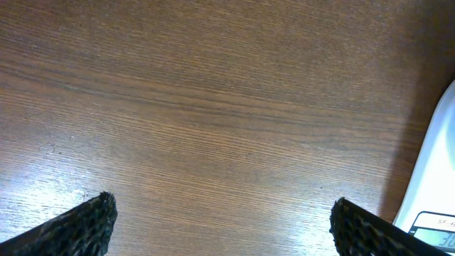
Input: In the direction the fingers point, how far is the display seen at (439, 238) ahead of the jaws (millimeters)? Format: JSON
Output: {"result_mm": 81}
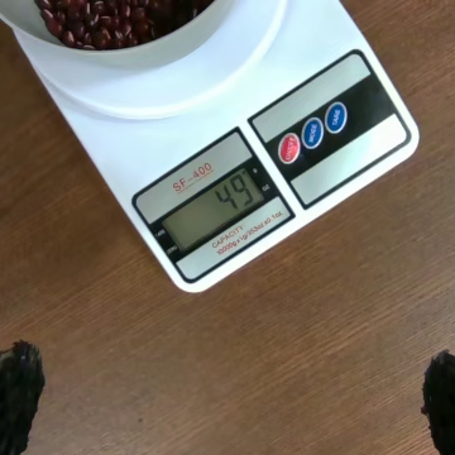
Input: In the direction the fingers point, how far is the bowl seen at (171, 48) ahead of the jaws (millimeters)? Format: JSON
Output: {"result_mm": 124}
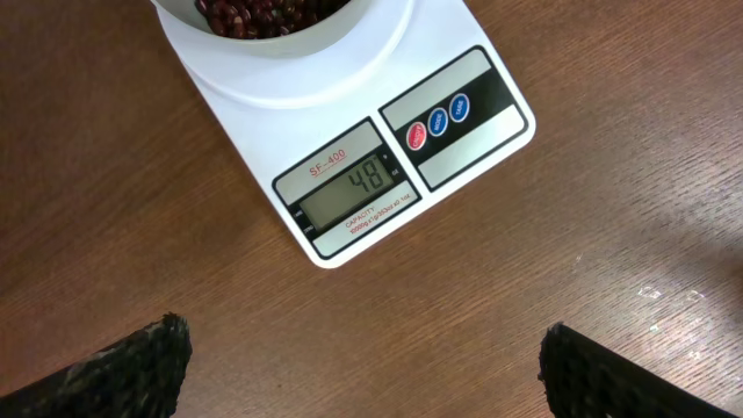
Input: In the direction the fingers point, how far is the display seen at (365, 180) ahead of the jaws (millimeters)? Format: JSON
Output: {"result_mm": 128}
